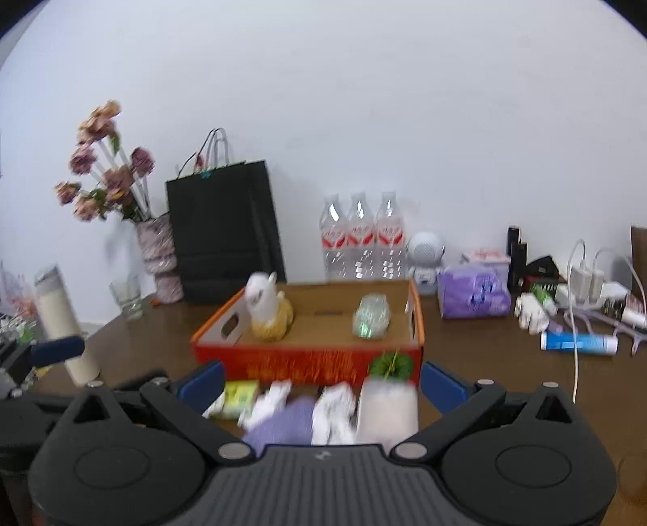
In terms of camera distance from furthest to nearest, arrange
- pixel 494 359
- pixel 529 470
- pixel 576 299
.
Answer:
pixel 576 299 > pixel 494 359 > pixel 529 470

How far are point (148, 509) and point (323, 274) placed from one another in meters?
0.717

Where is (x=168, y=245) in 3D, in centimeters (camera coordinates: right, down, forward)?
(-39.9, -11.9, 69.4)

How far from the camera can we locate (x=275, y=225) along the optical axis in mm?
705

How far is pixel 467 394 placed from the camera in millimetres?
88

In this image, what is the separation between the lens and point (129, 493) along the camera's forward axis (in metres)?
0.036

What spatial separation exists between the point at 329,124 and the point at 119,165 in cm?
66.8

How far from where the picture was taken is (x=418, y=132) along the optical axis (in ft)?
1.855

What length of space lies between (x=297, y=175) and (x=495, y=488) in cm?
69.7

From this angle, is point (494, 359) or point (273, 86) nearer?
point (494, 359)

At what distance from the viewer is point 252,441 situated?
0.267m

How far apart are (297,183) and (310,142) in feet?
0.338

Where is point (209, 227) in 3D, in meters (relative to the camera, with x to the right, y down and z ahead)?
(-0.259, -0.145, 0.637)

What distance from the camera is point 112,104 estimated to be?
40.5 centimetres

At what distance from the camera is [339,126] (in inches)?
23.46

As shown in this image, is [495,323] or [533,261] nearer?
[495,323]

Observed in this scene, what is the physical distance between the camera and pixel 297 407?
1.053 feet

